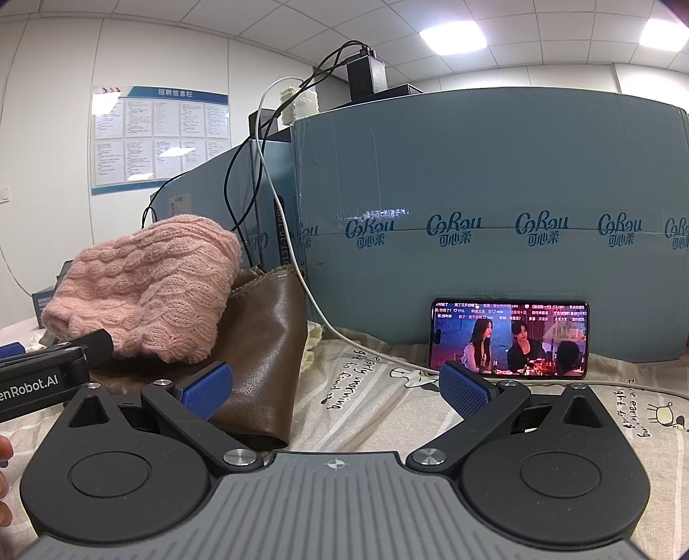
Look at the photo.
The camera sees the brown leather garment at (x=259, y=345) at a depth of 248mm.
The depth at the surface at (x=158, y=128) is 1833mm.
In this image, the depth of the surface at (x=530, y=65) is roughly 2508mm.
